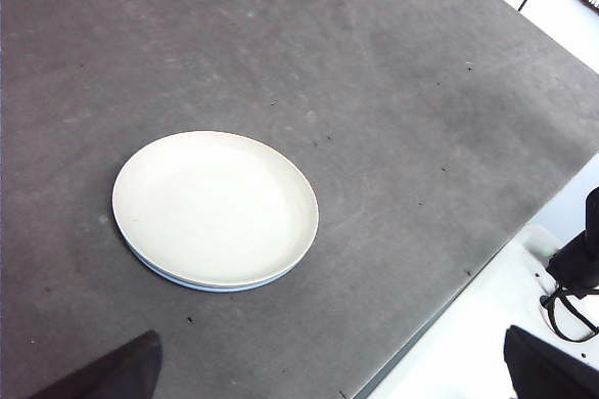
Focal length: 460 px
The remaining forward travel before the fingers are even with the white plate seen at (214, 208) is 372 mm.
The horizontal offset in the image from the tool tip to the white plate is 131 mm to the left.
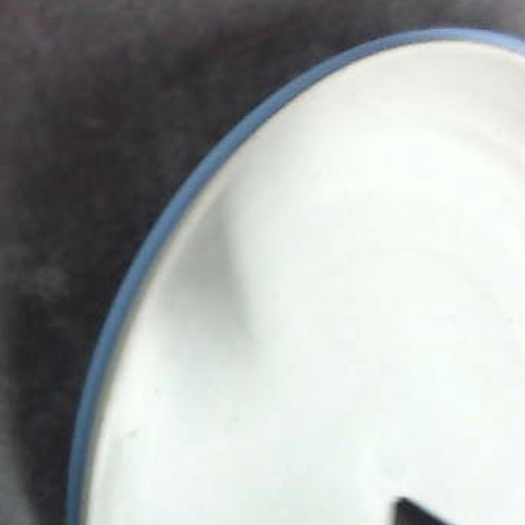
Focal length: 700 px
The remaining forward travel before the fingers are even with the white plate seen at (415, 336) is 78 mm.
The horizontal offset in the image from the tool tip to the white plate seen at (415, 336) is 60 mm to the right.
